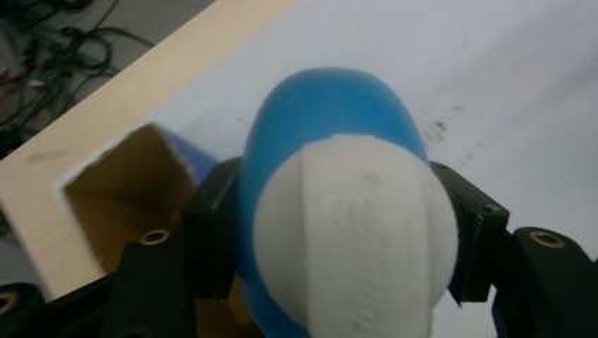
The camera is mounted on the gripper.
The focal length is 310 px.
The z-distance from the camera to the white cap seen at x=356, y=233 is 5.1 cm.
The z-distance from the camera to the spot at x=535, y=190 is 37.9 cm.
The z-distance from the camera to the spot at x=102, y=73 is 123.7 cm.
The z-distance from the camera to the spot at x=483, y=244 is 7.4 cm.
